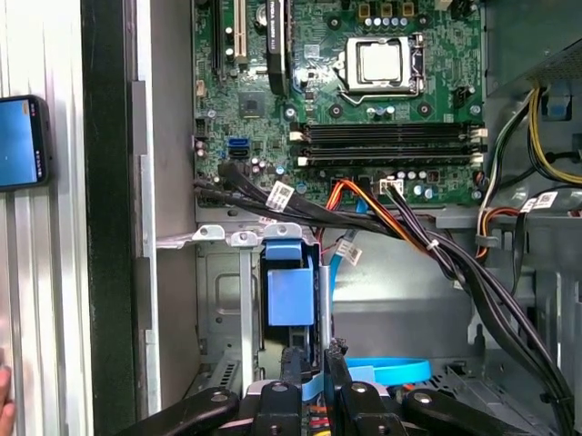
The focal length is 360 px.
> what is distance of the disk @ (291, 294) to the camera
16.7 centimetres
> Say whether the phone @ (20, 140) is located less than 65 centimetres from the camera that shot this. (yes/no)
yes
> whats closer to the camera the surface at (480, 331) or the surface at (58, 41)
the surface at (480, 331)
